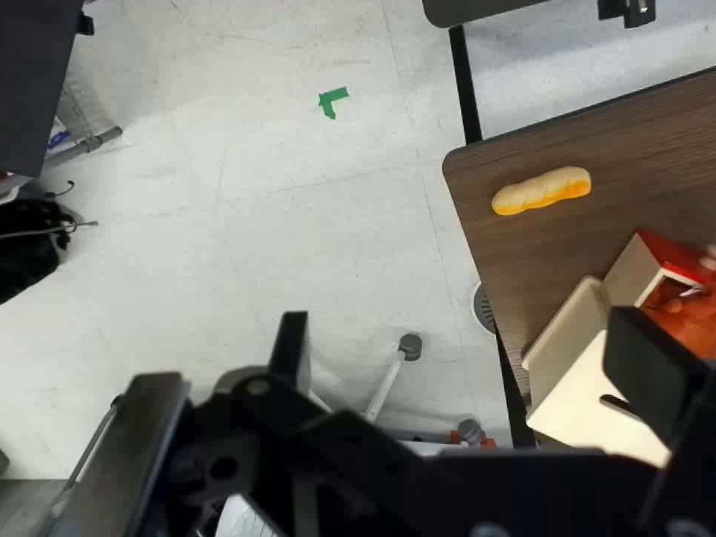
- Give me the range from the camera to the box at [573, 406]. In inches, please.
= 24.4
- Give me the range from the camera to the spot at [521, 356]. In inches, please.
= 27.7
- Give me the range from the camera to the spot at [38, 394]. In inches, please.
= 88.0
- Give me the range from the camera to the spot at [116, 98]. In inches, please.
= 58.5
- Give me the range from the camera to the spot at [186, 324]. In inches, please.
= 72.4
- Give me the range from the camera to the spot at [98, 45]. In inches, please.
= 56.1
